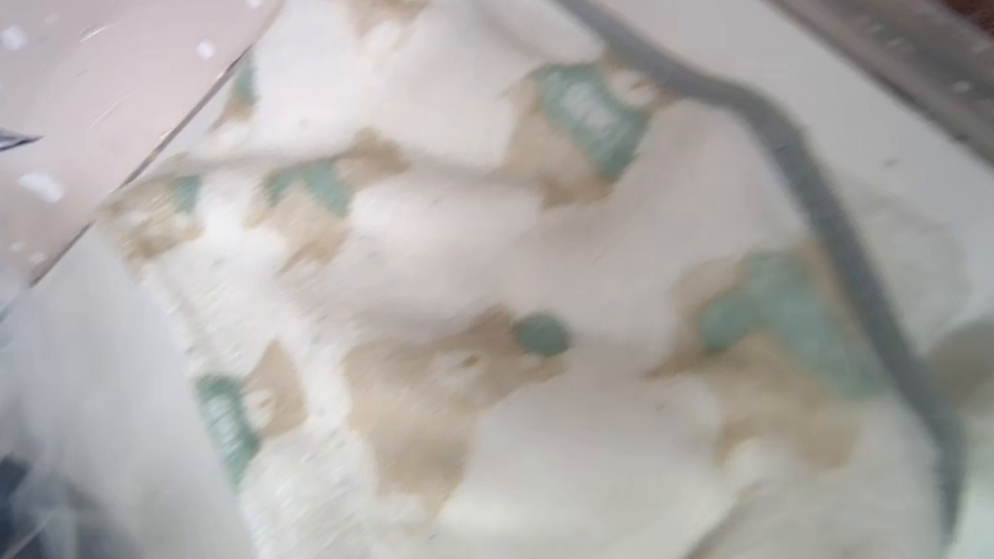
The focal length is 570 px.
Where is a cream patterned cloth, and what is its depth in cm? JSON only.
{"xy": [558, 415], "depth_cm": 17.8}
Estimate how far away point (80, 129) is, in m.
0.434
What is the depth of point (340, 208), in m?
0.246
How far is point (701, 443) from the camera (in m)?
0.163
